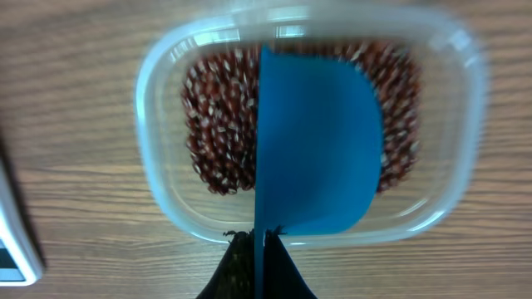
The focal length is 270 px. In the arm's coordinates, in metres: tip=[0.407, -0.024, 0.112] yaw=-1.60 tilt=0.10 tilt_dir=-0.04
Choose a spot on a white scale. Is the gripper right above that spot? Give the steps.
White scale: at (21, 265)
Where the gripper would land: (264, 145)
Gap right in the picture ≈ -0.204 m
Gap up in the picture ≈ -0.103 m
Picture right, in the arm's axes = (cos(yaw), sin(yaw)) = (cos(-1.60), sin(-1.60)) = (-0.029, -1.000)
Picture up, in the arm's axes = (-sin(yaw), cos(yaw)) = (1.000, -0.029)
Move = gap right · picture right + gap up · picture up = -0.204 · (-0.029, -1.000) + (-0.103) · (1.000, -0.029) = (-0.097, 0.207) m
New position = tip + move = (0.407, -0.024) + (-0.097, 0.207) = (0.310, 0.183) m
Distance to move = √((-0.097)² + 0.207²) = 0.229 m
Lined up (within 0.02 m)? 0.229 ≥ 0.02, so no
